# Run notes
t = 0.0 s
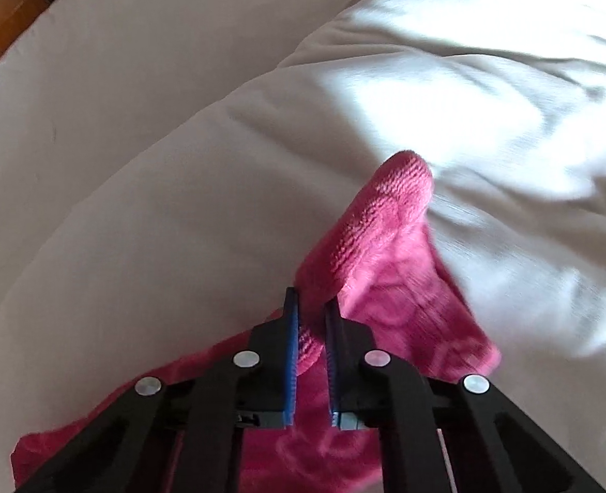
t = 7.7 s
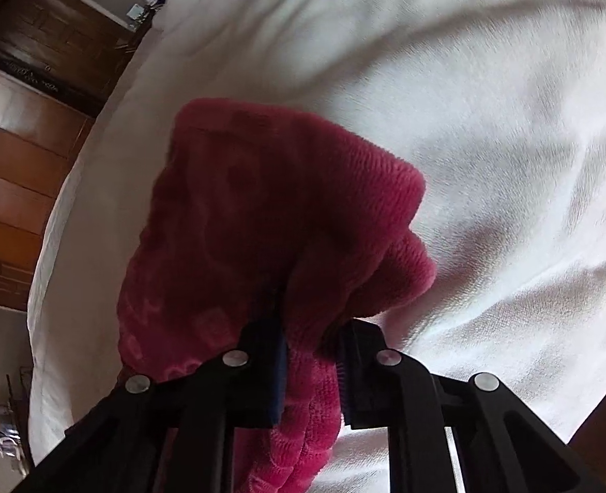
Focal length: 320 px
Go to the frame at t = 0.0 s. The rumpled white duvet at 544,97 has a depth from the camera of 0.17 m.
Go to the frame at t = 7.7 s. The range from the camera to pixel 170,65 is 0.38 m.
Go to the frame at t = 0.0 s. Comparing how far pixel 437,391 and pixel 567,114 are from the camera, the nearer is pixel 437,391.
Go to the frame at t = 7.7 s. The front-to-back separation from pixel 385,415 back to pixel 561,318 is 0.06 m.
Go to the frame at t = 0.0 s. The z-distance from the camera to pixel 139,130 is 0.40 m.
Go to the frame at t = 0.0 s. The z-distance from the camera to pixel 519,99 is 0.17 m.
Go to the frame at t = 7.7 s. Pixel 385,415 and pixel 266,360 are 0.04 m apart.
